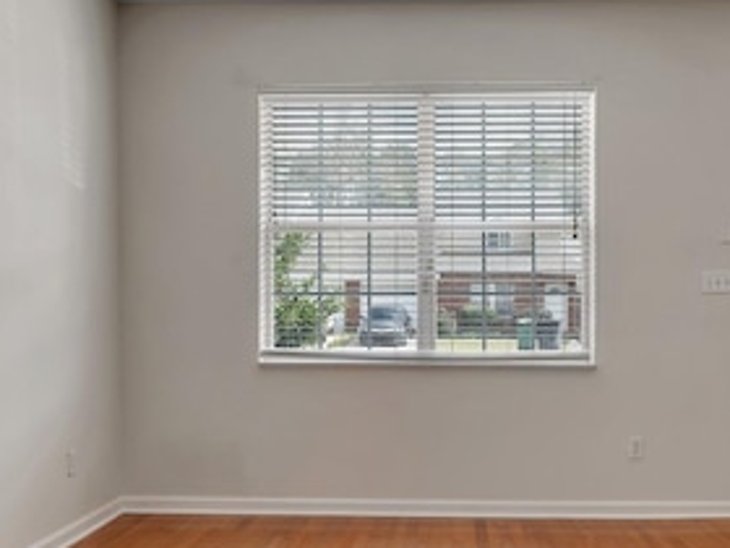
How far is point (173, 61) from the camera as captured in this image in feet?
15.6

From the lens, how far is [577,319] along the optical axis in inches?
177

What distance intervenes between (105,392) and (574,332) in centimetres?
241

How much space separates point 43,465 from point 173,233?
140 cm

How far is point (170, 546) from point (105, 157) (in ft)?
6.43

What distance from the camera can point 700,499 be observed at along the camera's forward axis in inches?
168

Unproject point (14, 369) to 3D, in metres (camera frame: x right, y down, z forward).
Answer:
(-1.39, 0.39, 3.64)

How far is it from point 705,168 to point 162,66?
285 centimetres

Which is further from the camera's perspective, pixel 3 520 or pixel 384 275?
pixel 384 275

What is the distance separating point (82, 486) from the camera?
4.22 m

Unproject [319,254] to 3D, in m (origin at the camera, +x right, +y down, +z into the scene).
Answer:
(-0.23, -0.09, 4.69)

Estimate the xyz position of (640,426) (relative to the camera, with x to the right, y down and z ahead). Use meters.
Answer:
(1.42, 0.78, 4.33)

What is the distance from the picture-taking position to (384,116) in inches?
184

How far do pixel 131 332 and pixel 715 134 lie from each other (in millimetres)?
3189

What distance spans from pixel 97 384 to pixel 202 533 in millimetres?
906

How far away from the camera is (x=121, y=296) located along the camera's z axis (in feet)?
15.5

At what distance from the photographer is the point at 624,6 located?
4.48m

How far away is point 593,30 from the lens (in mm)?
4488

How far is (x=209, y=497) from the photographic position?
15.1 ft

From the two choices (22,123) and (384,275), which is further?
(384,275)

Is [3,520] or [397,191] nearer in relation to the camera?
[3,520]
